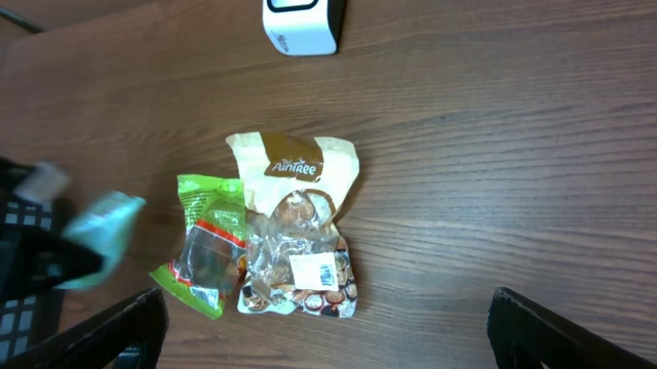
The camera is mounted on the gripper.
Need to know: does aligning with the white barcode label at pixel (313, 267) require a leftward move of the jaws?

Yes

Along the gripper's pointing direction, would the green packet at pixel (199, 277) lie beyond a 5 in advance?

Yes

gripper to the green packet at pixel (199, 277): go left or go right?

The answer is left.

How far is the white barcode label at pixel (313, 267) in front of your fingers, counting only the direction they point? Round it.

Roughly 21 cm ahead of the tips.

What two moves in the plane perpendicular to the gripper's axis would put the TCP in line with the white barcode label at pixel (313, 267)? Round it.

Move 1 cm to the left and 15 cm down.

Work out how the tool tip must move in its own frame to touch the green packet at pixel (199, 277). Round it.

Using the gripper's own axes, the move from the fingertips to the green packet at pixel (199, 277) is 15 cm to the left, 19 cm down and 24 cm forward.

